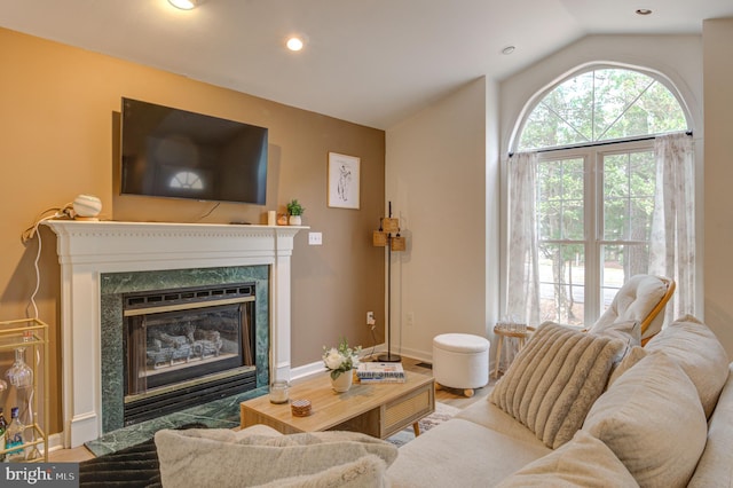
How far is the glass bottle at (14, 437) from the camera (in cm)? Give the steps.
Edges: (15, 406), (14, 460)
Actual span ≈ 29.1 cm
Apparent span = sqrt((15 - 14)^2 + (460 - 406)^2) = 54 px
Focal length ≈ 440 px
Distance = focal length * actual span / apparent span = 440 * 29.1 / 54 = 237.1 cm
